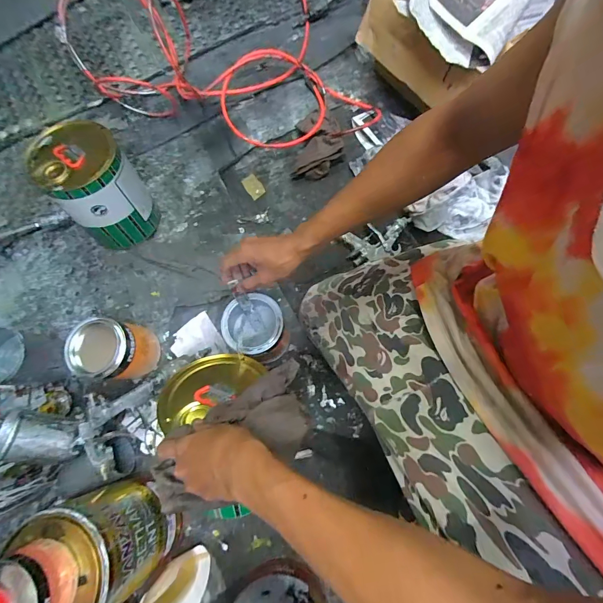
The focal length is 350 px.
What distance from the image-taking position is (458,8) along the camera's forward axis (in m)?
0.60

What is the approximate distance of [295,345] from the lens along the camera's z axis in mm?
726

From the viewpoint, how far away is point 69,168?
629 mm

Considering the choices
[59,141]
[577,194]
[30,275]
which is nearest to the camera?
[577,194]

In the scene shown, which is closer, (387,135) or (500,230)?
(500,230)

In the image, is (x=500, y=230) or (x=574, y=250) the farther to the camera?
(x=500, y=230)

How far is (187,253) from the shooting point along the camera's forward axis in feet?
2.61

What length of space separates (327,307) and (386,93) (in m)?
0.64

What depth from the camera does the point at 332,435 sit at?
0.67 m

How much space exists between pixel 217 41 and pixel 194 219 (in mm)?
560

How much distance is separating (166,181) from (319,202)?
39.0 centimetres

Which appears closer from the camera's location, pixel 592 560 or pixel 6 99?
pixel 592 560

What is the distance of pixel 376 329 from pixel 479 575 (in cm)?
32.8

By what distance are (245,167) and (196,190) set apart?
13.1 centimetres

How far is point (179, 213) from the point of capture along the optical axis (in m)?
0.84

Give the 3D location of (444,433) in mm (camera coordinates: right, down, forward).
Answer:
(155, 143, 376)

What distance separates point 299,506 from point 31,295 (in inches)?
32.70

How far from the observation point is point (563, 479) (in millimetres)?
313

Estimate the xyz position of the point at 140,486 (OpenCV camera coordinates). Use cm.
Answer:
(-27.7, 31.8, 59.8)

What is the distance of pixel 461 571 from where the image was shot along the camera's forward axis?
21.7 cm

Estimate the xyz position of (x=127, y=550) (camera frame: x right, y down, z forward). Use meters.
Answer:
(-0.241, 0.345, 0.481)

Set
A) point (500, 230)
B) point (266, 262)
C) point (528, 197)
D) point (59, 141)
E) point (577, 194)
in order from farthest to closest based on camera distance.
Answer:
point (59, 141)
point (266, 262)
point (500, 230)
point (528, 197)
point (577, 194)

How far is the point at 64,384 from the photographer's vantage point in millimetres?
740
